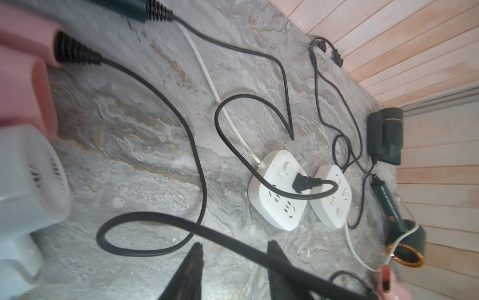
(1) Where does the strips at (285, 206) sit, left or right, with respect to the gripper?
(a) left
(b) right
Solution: b
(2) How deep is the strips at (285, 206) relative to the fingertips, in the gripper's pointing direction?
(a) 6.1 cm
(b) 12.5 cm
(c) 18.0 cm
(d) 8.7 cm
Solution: b
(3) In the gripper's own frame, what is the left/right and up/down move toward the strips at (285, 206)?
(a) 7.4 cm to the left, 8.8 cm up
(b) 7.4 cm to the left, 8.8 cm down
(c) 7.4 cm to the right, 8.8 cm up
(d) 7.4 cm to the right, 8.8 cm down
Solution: d
